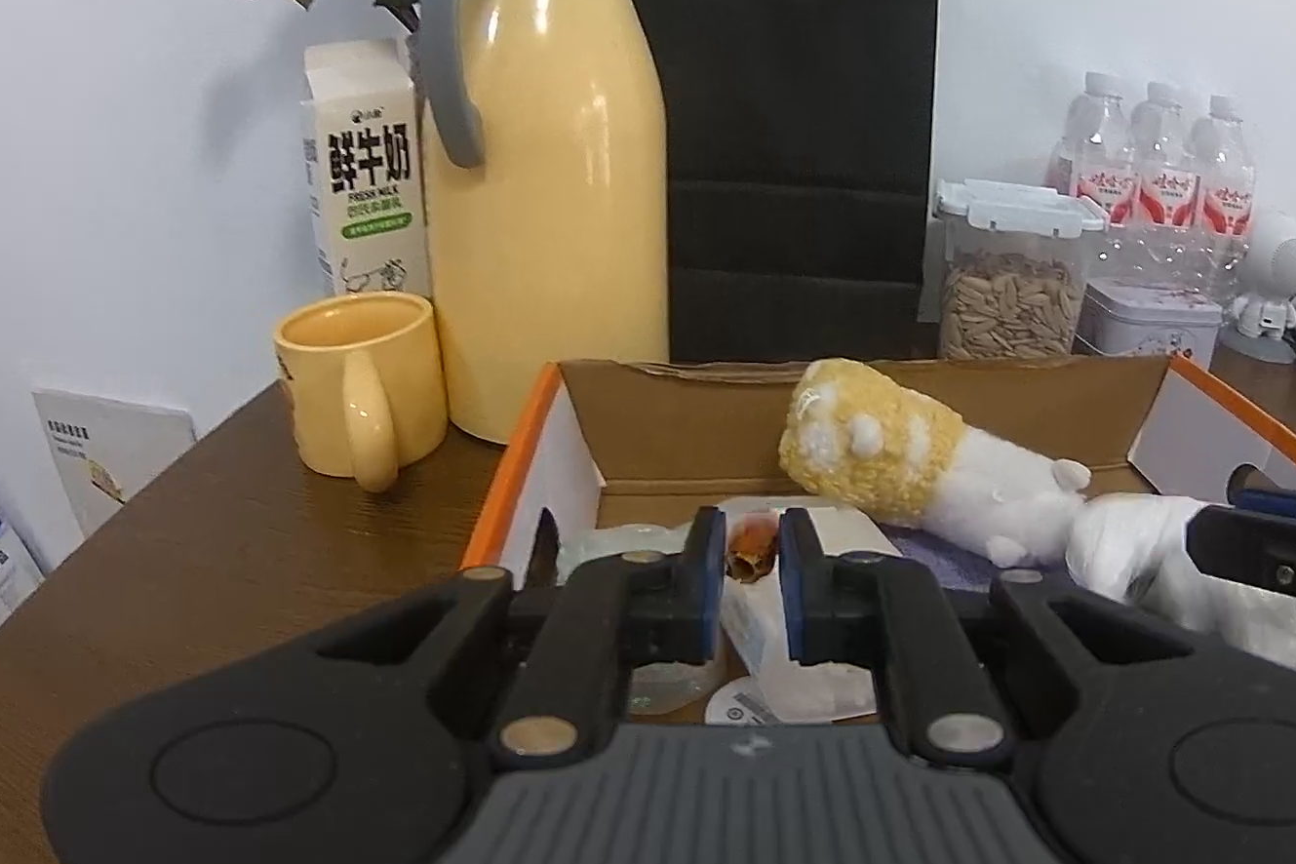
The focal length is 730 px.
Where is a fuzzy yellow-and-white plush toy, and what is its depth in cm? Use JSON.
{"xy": [870, 443], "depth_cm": 25.2}
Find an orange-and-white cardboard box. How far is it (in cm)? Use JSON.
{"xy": [615, 443], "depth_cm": 33.8}
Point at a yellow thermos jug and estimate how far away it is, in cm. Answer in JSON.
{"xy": [545, 157], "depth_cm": 33.8}
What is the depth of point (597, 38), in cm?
34.2
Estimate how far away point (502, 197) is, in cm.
33.9
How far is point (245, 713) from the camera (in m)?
0.052
